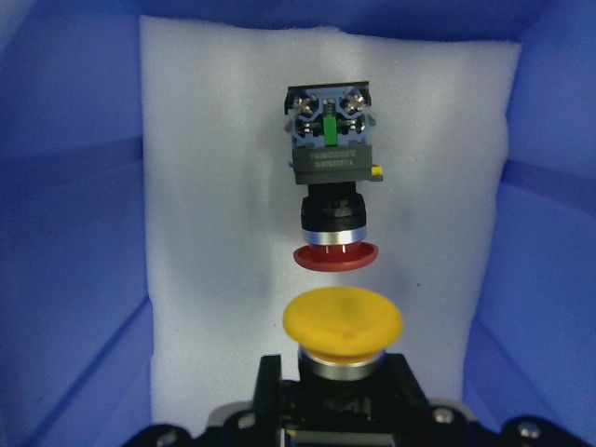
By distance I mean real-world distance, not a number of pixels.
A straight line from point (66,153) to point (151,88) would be 6.8 centimetres long.
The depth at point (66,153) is 14.3 centimetres.
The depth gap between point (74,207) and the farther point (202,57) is 4.4 centimetres.
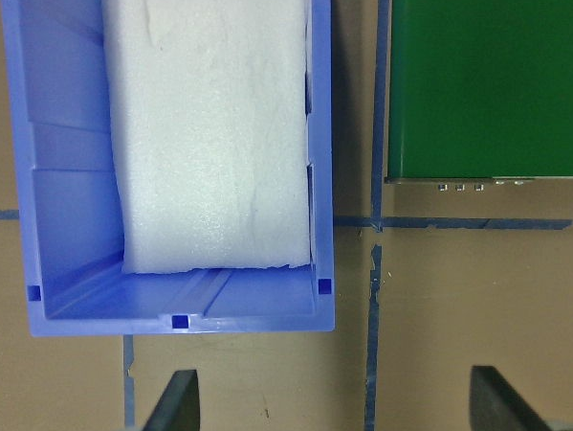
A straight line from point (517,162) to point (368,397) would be 25.8 centimetres long.
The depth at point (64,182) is 31.6 centimetres.
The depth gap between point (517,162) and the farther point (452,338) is 8.9 centimetres.
